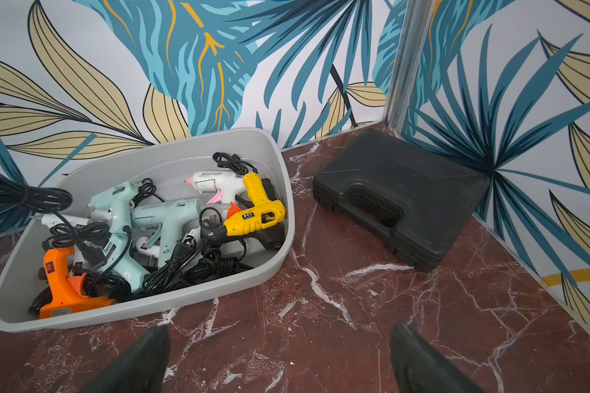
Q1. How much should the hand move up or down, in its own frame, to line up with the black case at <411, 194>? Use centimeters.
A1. 6.8 centimeters down

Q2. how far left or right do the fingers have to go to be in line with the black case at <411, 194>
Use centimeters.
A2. 21.3 centimeters to the right

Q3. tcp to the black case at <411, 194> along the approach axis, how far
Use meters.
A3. approx. 0.282 meters

